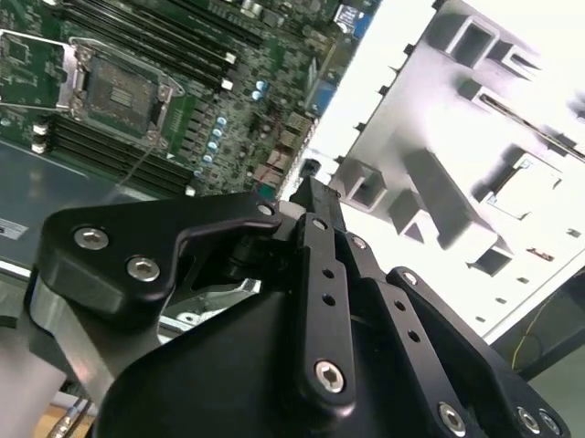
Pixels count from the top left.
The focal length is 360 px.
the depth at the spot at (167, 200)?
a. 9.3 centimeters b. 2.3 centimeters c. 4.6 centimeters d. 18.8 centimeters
a. 9.3 centimeters
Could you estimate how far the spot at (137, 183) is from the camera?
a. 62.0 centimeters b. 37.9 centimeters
b. 37.9 centimeters
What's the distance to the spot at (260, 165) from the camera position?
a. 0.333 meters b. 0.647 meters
a. 0.333 meters
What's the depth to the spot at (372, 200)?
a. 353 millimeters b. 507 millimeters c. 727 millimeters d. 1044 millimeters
a. 353 millimeters
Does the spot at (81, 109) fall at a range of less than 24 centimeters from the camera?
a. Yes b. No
b. No
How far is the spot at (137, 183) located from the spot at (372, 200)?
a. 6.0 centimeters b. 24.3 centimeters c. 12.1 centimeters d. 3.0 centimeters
b. 24.3 centimeters
